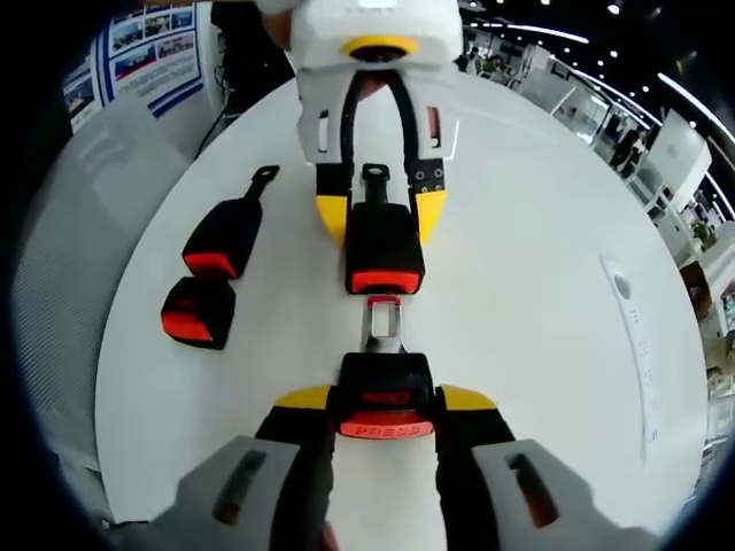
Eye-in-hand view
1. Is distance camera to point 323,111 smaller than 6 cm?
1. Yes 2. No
2.
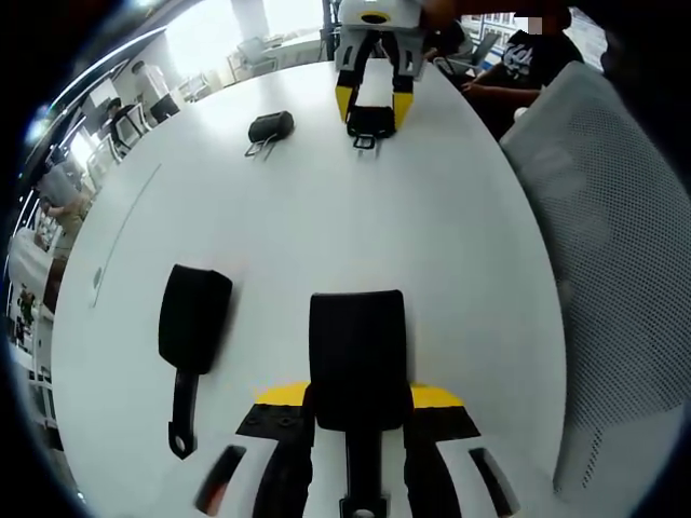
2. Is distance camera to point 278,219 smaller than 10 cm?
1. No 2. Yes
1.
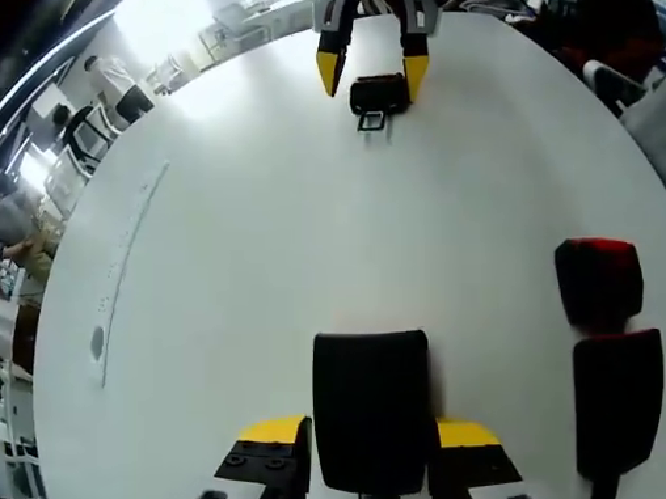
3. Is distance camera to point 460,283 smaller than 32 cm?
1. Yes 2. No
1.
